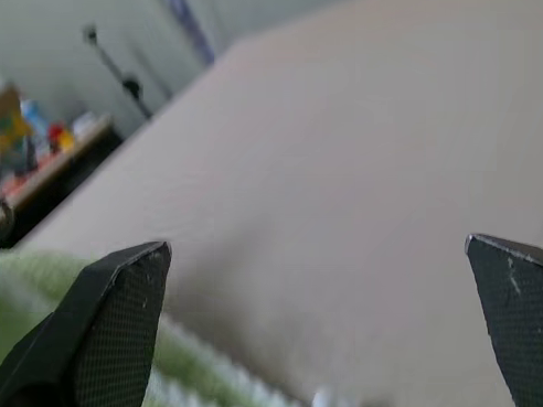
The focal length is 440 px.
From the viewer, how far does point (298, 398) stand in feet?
0.598

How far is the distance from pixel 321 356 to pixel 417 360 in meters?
0.045

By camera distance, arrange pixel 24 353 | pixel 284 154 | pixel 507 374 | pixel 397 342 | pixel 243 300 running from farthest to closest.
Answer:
pixel 284 154 > pixel 243 300 > pixel 397 342 > pixel 507 374 > pixel 24 353

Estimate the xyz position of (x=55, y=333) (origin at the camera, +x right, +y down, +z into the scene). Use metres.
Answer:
(-0.031, 0.019, 0.063)

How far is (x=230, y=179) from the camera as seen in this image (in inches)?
15.65

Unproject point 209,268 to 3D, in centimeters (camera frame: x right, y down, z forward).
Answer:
(-4.2, 4.5, 30.2)

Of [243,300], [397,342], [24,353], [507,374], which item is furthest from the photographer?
[243,300]

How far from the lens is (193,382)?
217 mm

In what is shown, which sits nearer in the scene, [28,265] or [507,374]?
[507,374]

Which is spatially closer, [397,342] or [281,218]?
[397,342]

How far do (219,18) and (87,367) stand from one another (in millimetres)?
1203

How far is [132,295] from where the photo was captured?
0.080 meters

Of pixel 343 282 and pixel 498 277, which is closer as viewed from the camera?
pixel 498 277

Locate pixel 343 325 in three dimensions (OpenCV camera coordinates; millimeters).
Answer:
(34, 58, 201)

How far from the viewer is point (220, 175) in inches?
16.34

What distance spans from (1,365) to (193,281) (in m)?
0.241

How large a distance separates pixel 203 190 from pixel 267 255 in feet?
0.510

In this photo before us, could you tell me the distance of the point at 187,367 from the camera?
0.748 feet

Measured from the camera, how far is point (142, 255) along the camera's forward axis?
0.090m

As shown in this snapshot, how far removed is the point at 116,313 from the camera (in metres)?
0.072

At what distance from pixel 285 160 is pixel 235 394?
209 mm

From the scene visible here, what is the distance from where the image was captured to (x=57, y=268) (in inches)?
8.71

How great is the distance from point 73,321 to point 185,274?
25.3cm
